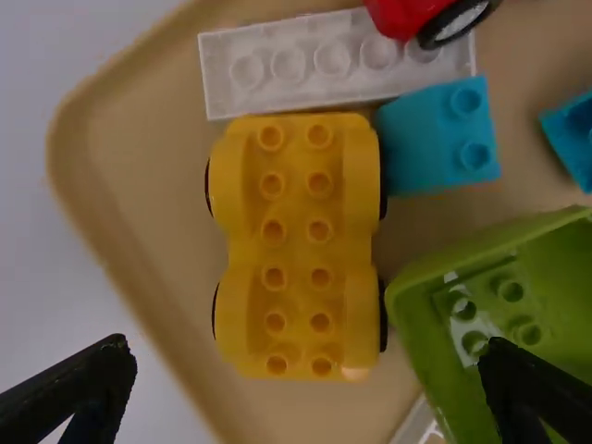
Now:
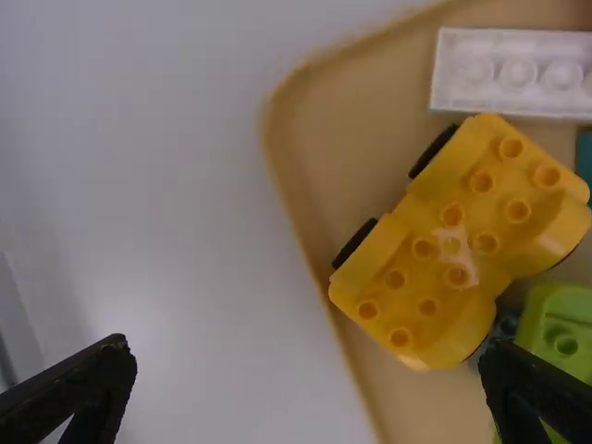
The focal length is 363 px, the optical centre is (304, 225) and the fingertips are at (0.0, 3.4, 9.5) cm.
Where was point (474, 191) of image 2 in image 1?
[272, 196]
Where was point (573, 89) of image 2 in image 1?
[348, 69]
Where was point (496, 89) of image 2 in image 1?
[275, 85]
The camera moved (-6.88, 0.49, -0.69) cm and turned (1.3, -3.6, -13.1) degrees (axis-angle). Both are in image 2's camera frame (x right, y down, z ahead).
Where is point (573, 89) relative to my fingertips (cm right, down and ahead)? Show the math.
Same point in image 1: (348, 69)
Lens distortion: small
Corrected for the turn = (348, 69) rotated by (-1.3, 3.6, 13.1) degrees = (404, 93)
Parallax in x = 404 − 573 = -169 px
Pixels from centre = 404 − 304 = 100 px
Depth = (focal length × move right − pixels from centre × move ahead) ÷ parallax = (363 × (-6.88) − 100 × (-0.69)) ÷ (-169) = (-2497.44 − (-69)) ÷ (-169) = -2428.44 ÷ (-169) = 14.4 cm
Right of the camera ≈ 10.9 cm
Down from the camera ≈ -5.5 cm
Offset = (right, down, depth) − fingertips = (10.9, -5.5, 14.4) − (0.0, 3.4, 9.5) = (10.9, -8.9, 4.9) cm
Between the fingers? no
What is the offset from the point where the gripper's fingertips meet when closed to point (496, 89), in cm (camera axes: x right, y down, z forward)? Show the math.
Same point in image 1: (275, 85)
Lens distortion: small
Corrected for the turn = (275, 85) rotated by (-1.3, 3.6, 13.1) degrees = (329, 94)
Parallax in x = 329 − 496 = -167 px
Pixels from centre = 329 − 304 = 25 px
Depth = (focal length × move right − pixels from centre × move ahead) ÷ parallax = (363 × (-6.88) − 25 × (-0.69)) ÷ (-167) = (-2497.44 − (-17.25)) ÷ (-167) = -2480.19 ÷ (-167) = 14.9 cm
Right of the camera ≈ 8.0 cm
Down from the camera ≈ -5.7 cm
Offset = (right, down, depth) − fingertips = (8.0, -5.7, 14.9) − (0.0, 3.4, 9.5) = (8.0, -9.1, 5.4) cm
Between the fingers? no
